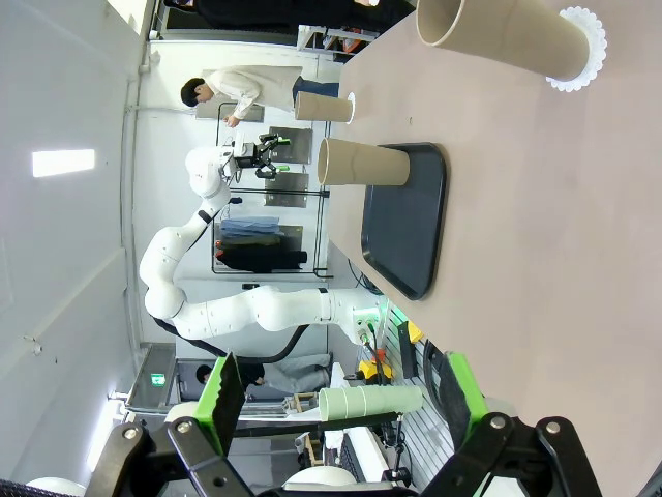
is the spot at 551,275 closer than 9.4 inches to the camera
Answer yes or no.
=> no
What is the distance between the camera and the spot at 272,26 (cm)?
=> 234.0
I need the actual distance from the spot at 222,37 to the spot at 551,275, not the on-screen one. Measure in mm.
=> 4608
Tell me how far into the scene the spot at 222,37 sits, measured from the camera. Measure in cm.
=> 378.6
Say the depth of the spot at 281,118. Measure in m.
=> 4.157
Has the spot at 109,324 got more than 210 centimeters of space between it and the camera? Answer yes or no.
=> yes
